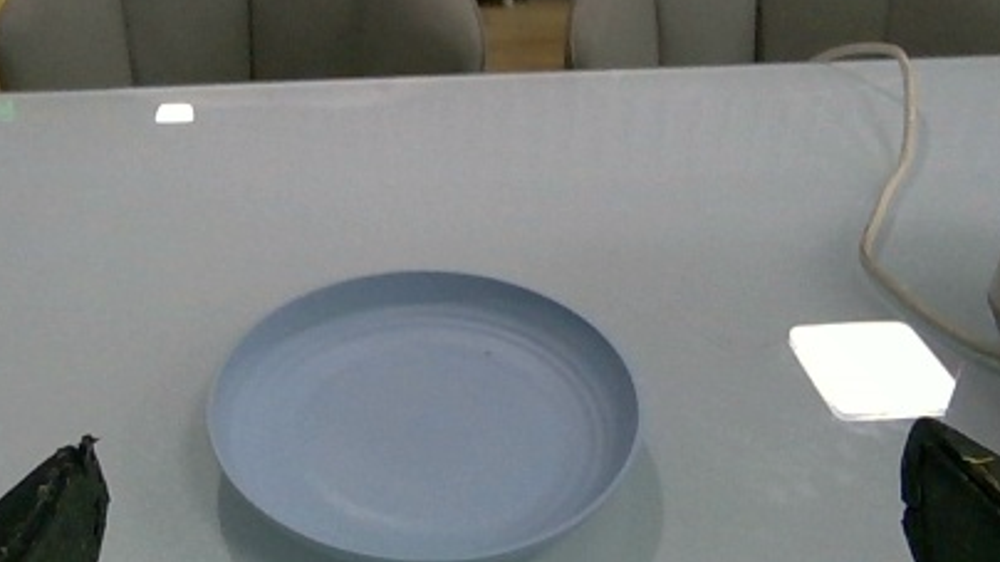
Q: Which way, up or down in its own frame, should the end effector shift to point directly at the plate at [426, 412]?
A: It's down in the gripper's frame.
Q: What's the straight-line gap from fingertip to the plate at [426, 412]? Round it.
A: 38 cm from the fingertips.
